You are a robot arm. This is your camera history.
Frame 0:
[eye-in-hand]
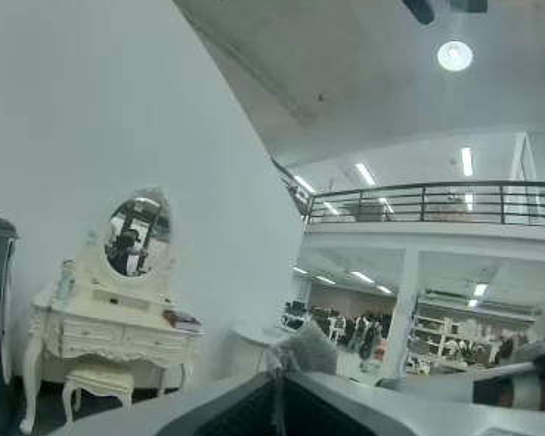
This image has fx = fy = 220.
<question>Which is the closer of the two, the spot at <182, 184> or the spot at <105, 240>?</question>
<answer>spot at <105, 240></answer>
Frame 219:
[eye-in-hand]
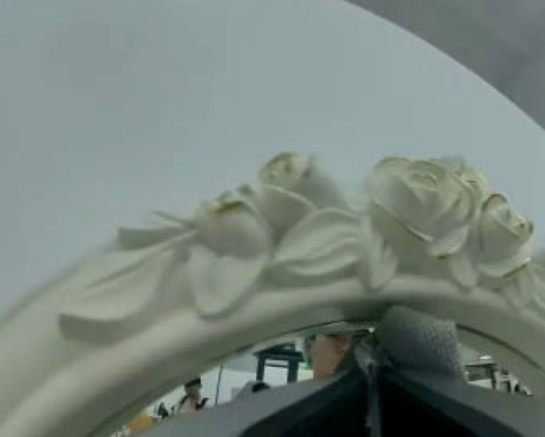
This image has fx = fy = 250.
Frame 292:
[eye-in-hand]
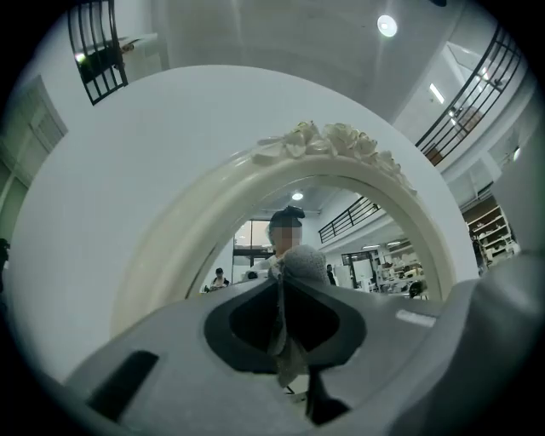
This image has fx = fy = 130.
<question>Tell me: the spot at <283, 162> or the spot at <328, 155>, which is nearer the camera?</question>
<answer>spot at <283, 162></answer>
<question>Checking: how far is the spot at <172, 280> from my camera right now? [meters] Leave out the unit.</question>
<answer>0.07</answer>
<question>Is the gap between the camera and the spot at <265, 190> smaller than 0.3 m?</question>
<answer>Yep</answer>
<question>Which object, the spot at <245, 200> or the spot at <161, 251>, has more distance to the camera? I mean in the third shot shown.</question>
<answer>spot at <245, 200></answer>
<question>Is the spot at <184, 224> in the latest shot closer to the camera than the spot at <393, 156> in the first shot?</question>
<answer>Yep</answer>
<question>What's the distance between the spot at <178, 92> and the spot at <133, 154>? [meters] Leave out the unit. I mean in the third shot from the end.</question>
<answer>0.66</answer>
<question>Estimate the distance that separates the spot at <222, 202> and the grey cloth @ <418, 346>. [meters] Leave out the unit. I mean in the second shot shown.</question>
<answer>0.10</answer>
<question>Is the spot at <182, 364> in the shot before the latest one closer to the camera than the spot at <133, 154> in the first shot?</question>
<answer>Yep</answer>
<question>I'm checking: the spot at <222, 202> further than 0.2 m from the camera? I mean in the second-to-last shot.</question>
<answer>Nope</answer>
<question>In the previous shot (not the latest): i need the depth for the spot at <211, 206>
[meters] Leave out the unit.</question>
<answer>0.09</answer>
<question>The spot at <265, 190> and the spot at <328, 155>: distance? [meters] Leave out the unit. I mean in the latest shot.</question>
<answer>0.10</answer>
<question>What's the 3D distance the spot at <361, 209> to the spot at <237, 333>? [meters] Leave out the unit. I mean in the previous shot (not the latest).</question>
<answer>0.07</answer>
